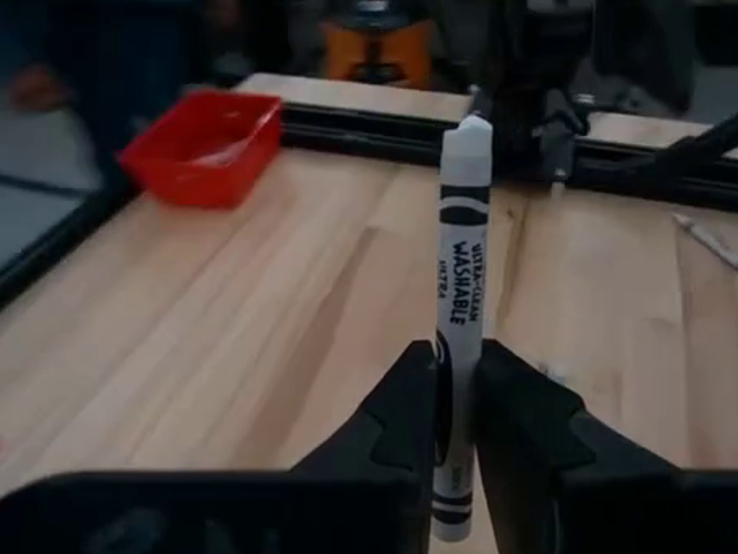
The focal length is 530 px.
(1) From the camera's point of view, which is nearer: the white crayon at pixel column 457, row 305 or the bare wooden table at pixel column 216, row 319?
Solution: The white crayon.
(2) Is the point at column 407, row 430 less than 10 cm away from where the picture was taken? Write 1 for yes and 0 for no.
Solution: 1
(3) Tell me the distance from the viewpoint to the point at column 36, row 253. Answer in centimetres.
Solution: Approximately 47.5 cm.
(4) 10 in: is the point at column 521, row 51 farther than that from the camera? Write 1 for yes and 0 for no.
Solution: 1
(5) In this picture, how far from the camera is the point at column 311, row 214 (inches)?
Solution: Approximately 20.3 in.
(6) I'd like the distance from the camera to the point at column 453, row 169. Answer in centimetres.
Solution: Approximately 9.1 cm.
